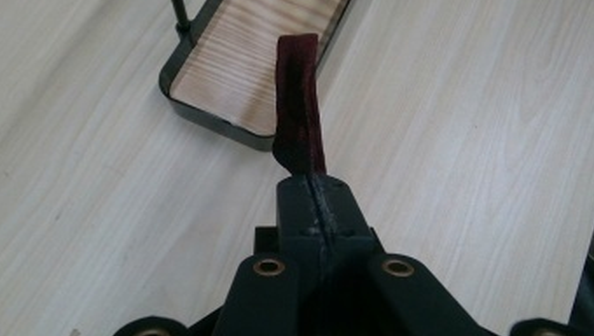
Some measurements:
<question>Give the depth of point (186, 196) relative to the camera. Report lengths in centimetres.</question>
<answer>Approx. 26.5 centimetres</answer>
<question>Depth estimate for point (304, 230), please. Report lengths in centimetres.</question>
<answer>Approx. 8.5 centimetres</answer>
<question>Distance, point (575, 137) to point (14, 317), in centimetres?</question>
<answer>Approx. 41.9 centimetres</answer>
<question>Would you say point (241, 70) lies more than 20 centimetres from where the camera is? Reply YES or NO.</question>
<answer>YES</answer>
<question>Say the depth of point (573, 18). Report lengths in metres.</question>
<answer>Approx. 0.331 metres</answer>
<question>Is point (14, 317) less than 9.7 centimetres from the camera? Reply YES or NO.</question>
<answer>NO</answer>
